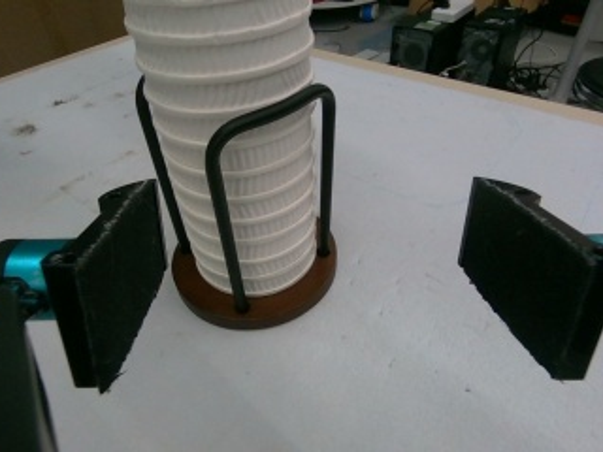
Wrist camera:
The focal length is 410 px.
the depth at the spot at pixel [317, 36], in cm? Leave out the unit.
263.1

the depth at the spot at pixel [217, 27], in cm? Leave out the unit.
14.2

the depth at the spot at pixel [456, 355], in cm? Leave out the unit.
22.1

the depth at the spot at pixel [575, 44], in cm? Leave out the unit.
155.0

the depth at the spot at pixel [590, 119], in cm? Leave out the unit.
40.2

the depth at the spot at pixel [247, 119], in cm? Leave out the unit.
15.7

